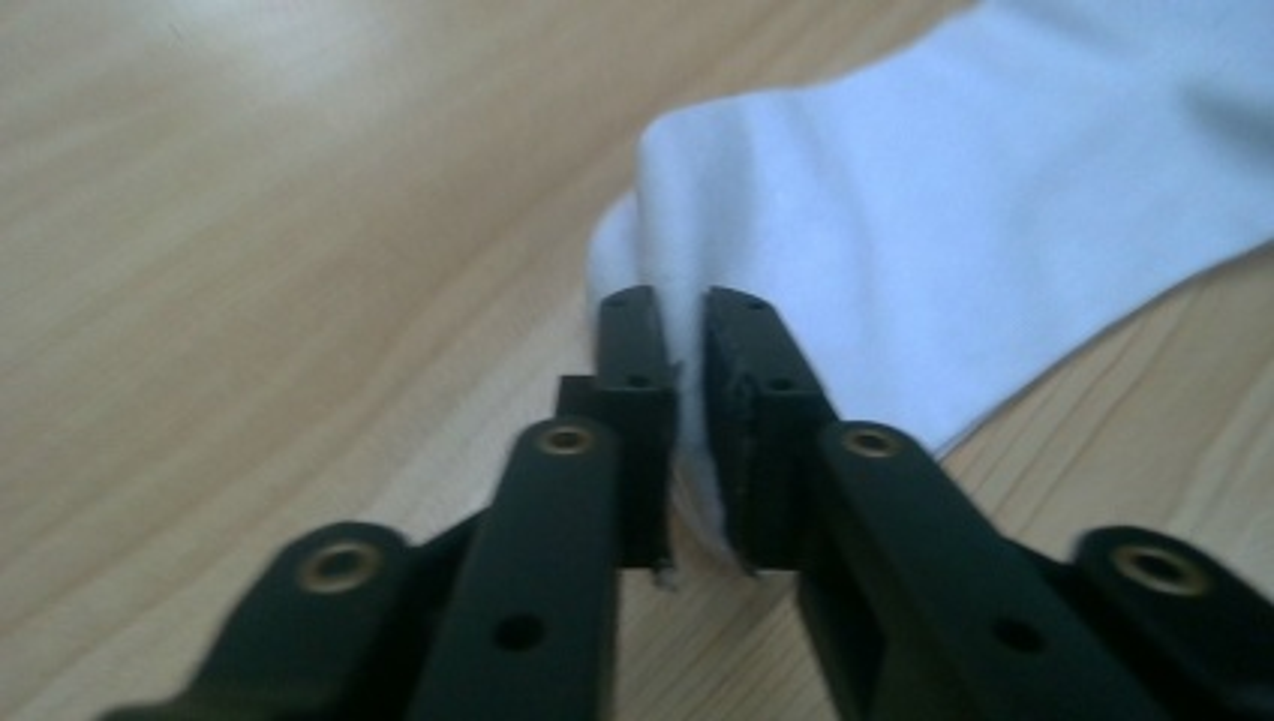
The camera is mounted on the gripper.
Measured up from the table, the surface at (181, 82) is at 0.0 cm.
